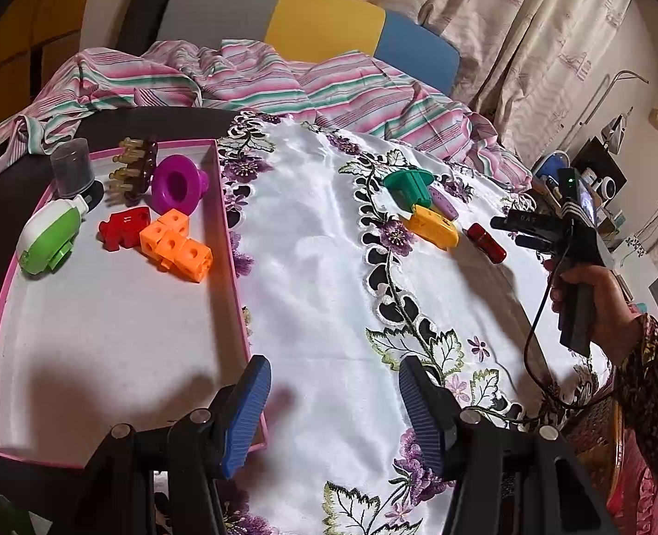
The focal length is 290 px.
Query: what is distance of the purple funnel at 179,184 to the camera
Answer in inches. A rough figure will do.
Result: 9
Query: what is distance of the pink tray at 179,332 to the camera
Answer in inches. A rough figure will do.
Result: 6
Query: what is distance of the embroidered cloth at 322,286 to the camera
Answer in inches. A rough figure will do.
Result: 9
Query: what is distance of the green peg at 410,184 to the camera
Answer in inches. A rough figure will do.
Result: 14
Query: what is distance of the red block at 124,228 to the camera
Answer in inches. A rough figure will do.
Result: 7
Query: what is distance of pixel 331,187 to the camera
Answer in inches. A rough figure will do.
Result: 13
